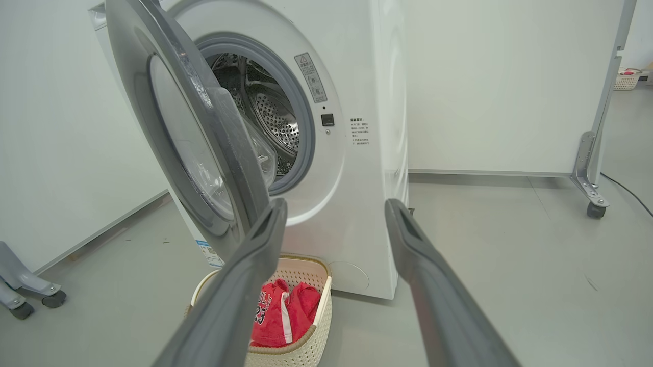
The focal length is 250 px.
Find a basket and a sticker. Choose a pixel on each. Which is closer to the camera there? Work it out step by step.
Basket: at (304, 269), depth: about 58.0 cm
Sticker: at (302, 59), depth: about 37.5 cm
Compare the depths: 37.5 < 58.0
Closer: sticker
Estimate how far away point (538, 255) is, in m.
0.616
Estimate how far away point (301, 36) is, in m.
0.355
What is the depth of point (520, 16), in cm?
63.8
